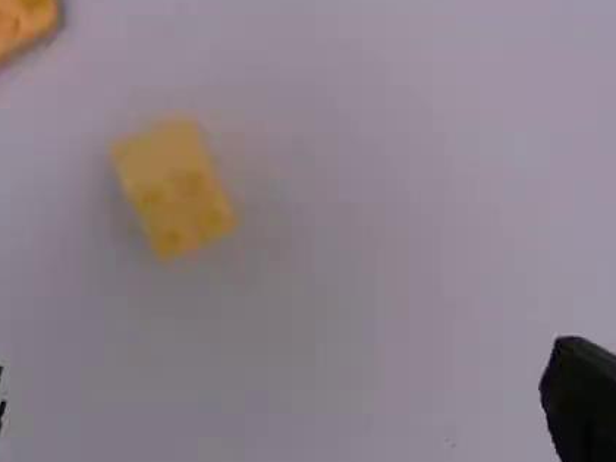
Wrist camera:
The estimated width of the small yellow block @ <162, 163> is 31 mm.
Lengthwise, the small yellow block @ <162, 163> comes in at around 47 mm.
From the lens, the small yellow block @ <162, 163> is about 212 mm away.
